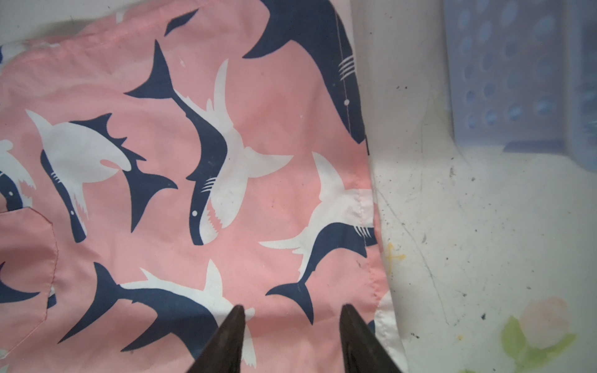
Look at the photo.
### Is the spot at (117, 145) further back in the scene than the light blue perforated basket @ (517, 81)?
Yes.

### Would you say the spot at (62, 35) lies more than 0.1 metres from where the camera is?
Yes.

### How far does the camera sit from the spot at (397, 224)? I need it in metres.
Looks like 0.176 metres.

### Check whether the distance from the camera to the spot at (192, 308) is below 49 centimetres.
Yes.

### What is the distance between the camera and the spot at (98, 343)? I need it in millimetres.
Its depth is about 198 millimetres.

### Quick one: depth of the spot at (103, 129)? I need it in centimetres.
It's roughly 18.0 centimetres from the lens.

